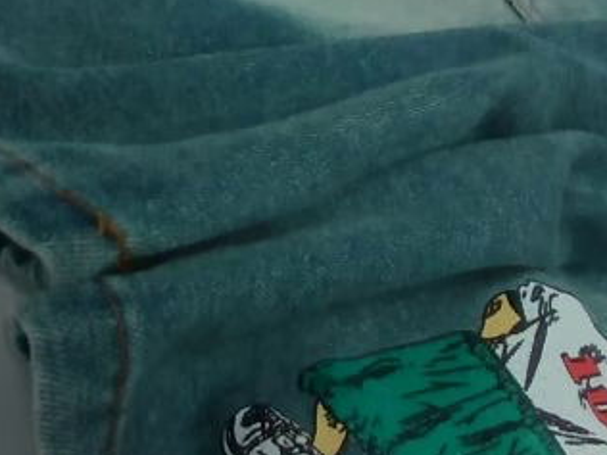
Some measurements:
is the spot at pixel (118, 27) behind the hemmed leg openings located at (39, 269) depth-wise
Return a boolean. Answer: True
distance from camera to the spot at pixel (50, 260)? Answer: About 18.6 centimetres.
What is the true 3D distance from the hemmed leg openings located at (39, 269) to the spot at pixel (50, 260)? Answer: About 1.0 centimetres.
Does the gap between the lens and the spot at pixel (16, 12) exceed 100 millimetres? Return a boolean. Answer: True
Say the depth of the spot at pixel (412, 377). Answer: About 24.4 centimetres.
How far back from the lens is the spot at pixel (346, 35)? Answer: About 33.0 centimetres.
